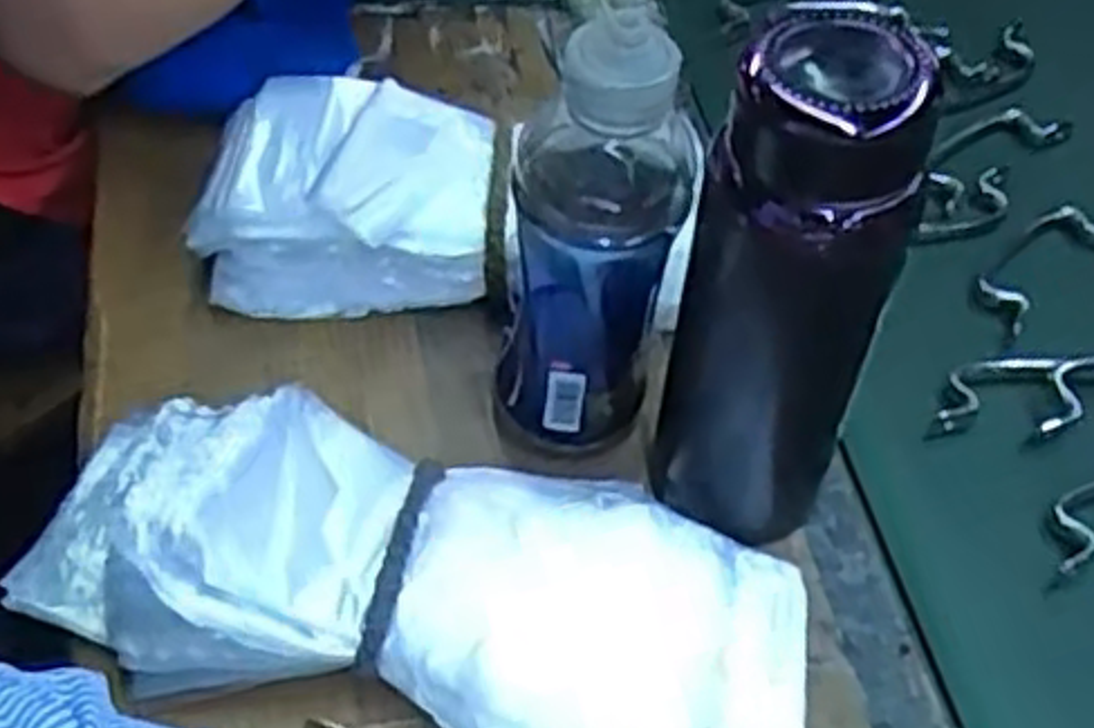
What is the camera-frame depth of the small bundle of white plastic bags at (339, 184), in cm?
64.6
